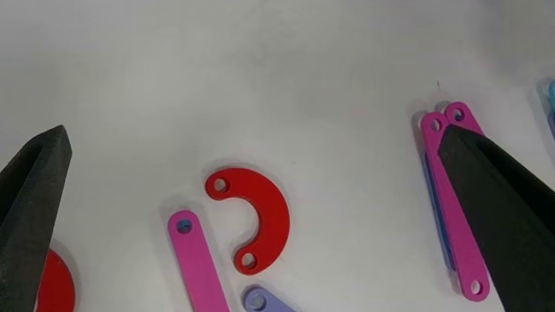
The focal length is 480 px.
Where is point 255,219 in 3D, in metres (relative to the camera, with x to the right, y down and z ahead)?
(-0.015, 0.041, 0.308)

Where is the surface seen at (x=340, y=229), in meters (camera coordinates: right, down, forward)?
(0.040, 0.049, 0.323)

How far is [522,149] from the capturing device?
37.1cm

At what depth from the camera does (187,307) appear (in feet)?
0.944

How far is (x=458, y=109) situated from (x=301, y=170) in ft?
0.401

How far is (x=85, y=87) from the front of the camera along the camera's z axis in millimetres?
290

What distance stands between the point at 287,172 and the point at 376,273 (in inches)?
3.53

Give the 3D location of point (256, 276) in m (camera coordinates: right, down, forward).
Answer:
(-0.014, 0.077, 0.303)

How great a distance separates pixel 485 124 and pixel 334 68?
0.121m

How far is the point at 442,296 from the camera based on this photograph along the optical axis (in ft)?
1.103

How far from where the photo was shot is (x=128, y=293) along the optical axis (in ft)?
0.916

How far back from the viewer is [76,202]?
278 millimetres

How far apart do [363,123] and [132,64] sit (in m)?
0.161

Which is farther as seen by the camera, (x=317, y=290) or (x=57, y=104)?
(x=317, y=290)

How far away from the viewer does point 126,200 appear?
0.287m

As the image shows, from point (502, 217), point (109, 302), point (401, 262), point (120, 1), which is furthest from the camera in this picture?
point (401, 262)

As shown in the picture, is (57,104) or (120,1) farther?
(120,1)

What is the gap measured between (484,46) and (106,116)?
11.02 inches

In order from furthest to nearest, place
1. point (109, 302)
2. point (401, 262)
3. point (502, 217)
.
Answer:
point (401, 262) > point (109, 302) > point (502, 217)

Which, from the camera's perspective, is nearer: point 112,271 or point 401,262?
point 112,271

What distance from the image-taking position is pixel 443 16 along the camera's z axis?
0.370 m

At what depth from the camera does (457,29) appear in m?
0.371

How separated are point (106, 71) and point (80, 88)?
0.063 ft
